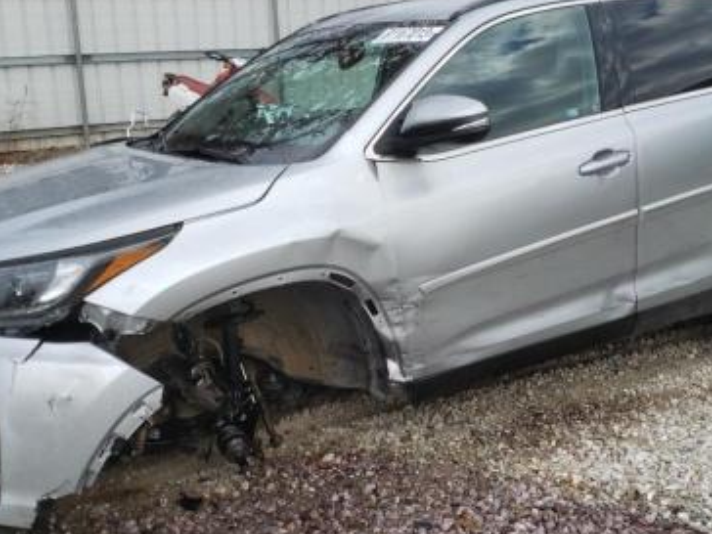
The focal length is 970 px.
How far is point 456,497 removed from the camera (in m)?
3.36

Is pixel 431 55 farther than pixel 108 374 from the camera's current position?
Yes

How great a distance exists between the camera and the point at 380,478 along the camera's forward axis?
3523 millimetres

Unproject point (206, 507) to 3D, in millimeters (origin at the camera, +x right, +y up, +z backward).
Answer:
(-520, -838, -3375)

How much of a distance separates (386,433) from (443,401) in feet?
1.20

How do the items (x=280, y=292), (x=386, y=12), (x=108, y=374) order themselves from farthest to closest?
1. (x=386, y=12)
2. (x=280, y=292)
3. (x=108, y=374)

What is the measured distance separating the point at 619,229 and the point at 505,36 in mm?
841

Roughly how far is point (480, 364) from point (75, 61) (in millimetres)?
10918

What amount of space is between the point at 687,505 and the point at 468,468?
78 cm

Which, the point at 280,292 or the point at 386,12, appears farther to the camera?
the point at 386,12

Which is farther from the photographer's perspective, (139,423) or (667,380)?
(667,380)

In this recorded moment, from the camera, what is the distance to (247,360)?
3417 mm

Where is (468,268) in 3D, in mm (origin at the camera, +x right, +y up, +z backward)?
(385, -7, -3305)

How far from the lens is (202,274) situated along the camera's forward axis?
9.18 ft

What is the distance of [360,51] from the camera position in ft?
12.3

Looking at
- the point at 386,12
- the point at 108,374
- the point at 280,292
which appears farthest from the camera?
the point at 386,12

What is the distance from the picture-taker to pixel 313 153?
10.4 ft

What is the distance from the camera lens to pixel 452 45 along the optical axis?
347cm

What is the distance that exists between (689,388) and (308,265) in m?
2.12

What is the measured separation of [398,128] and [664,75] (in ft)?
4.33

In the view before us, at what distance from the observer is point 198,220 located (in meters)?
2.85

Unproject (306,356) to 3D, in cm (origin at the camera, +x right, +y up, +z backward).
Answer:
(-18, -32, -343)

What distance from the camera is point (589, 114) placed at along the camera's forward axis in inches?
144
